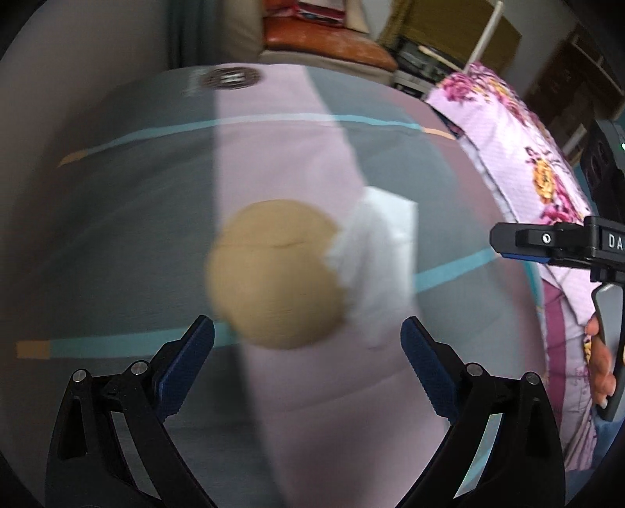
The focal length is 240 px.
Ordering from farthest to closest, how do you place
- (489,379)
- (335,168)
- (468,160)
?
(468,160)
(335,168)
(489,379)

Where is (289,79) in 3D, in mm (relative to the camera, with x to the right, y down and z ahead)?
(-24, -252, 280)

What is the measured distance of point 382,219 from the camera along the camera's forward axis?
164mm

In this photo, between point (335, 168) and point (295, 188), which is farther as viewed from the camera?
point (335, 168)

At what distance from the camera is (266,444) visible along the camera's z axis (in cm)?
11.0

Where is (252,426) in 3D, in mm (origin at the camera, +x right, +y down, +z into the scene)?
(-32, 102, 114)

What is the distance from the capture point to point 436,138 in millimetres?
304

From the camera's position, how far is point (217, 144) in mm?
197

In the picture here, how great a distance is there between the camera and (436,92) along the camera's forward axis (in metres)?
0.62

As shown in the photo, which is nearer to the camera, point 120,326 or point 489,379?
point 489,379

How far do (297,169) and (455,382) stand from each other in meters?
0.20

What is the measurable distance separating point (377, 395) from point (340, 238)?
0.11m

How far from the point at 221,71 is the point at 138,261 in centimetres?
30.4

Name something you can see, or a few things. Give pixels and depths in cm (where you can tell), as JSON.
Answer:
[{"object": "floral quilt", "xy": [520, 149]}, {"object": "striped bed sheet", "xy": [156, 235], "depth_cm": 15.0}, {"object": "crumpled white tissue", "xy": [375, 266], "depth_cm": 16.2}]

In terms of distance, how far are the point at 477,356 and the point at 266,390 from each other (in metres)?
0.19

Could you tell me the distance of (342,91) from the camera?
294 millimetres

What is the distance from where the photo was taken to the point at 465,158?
308mm

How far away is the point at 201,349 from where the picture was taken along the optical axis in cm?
9.5
